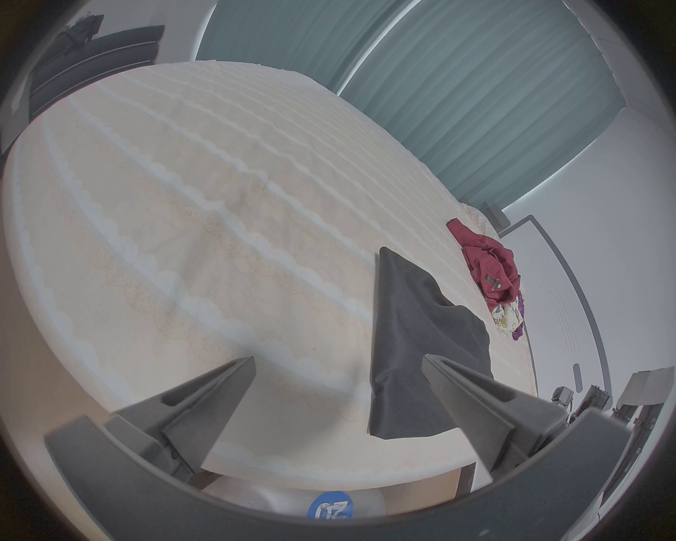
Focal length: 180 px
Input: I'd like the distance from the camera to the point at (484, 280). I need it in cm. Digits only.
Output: 44.3
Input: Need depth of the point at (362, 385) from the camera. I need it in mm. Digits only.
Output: 140
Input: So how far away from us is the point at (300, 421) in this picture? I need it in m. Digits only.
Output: 0.102
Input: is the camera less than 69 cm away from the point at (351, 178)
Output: Yes
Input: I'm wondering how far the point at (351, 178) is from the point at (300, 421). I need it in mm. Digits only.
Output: 352
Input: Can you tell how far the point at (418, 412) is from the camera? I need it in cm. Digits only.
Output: 14.1
